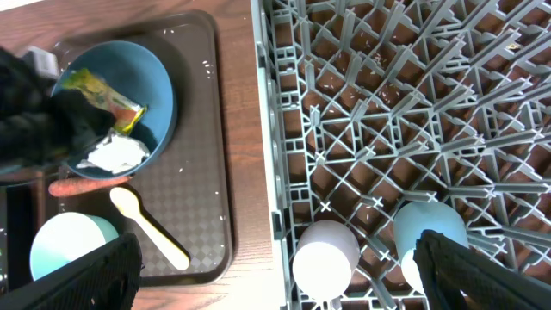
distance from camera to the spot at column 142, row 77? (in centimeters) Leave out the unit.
43.1
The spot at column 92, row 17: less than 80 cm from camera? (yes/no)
yes
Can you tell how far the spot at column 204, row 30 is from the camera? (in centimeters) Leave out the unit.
43.9
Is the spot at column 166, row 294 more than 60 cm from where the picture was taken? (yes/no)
no
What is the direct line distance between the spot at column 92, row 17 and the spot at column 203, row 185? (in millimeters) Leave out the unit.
359
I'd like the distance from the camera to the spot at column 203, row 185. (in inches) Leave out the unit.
16.1
